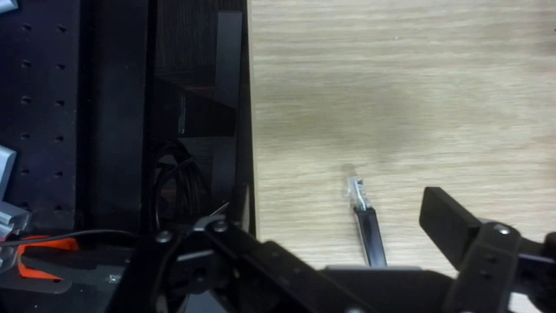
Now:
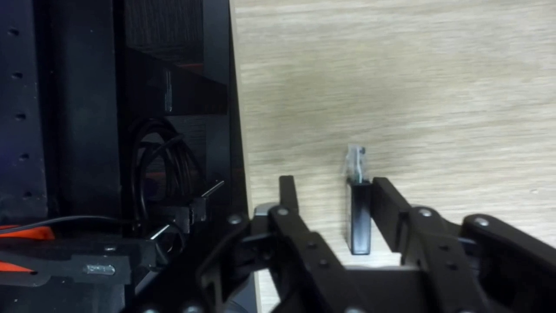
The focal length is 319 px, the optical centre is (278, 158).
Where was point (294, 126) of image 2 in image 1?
[300, 158]
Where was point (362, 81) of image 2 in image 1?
[361, 122]
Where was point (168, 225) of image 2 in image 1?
hidden
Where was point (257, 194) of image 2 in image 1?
[264, 217]
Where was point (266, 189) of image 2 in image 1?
[273, 213]
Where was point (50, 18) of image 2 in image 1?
[92, 55]
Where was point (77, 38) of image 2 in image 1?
[114, 73]
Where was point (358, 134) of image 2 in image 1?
[356, 167]
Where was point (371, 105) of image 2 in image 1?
[368, 143]
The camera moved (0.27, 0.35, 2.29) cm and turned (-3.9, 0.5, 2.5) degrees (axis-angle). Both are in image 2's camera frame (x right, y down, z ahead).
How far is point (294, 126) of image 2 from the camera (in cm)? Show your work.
In image 1: (300, 158)
Lens distortion: small
Corrected for the turn = (300, 158) rotated by (3.9, -0.5, -2.5) degrees = (297, 135)
Disparity in y = 135 - 126 = 9 px, too small to triangulate
Depth: about 17.2 cm
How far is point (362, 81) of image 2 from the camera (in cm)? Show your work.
In image 1: (361, 122)
Lens distortion: small
Corrected for the turn = (361, 122) rotated by (3.9, -0.5, -2.5) degrees = (357, 96)
Disparity in y = 96 - 81 = 15 px
Pixels from centre = 96 - 158 = -62 px
Depth = (focal length * move down - pixels from centre * move ahead) / disparity = (319 * 0.35 - (-62) * 2.29) / 15 = (111.65 - (-141.98)) / 15 = 253.63 / 15 = 16.9 cm
